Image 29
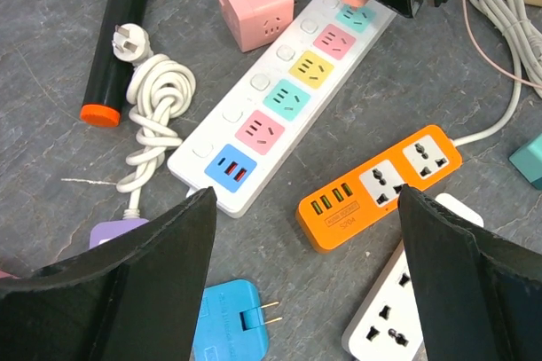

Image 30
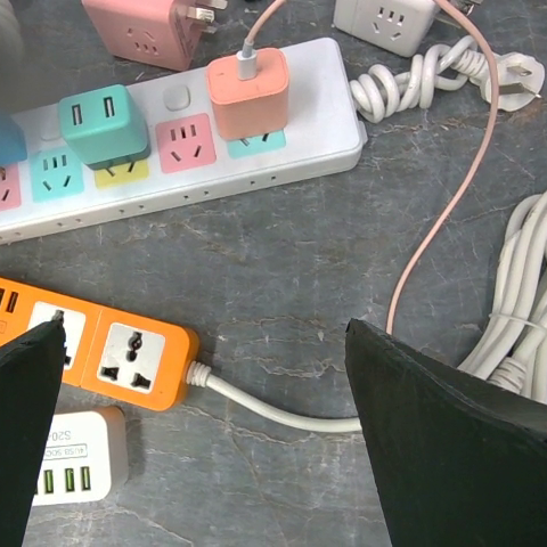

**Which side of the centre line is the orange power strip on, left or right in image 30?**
left

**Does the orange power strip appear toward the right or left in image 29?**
right

